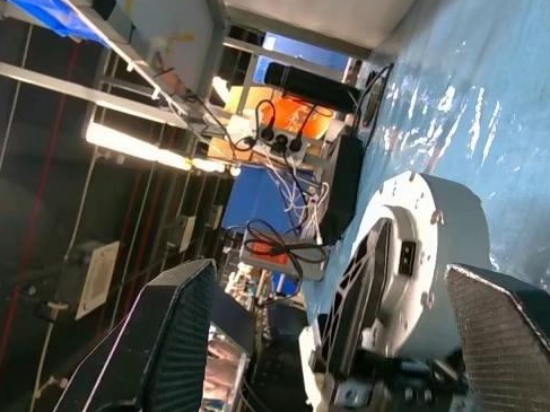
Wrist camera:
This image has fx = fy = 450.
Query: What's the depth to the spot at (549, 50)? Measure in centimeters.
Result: About 27.8 cm from the camera.
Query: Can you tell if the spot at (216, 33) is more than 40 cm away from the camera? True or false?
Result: True.
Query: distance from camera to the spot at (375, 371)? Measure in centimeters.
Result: Somewhere near 18.9 cm.
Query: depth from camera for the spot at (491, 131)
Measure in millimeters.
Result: It's roughly 320 mm from the lens.
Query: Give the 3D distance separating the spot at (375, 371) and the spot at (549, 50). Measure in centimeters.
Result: The distance is about 23.1 cm.
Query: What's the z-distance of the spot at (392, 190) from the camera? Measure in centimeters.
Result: 21.7 cm.
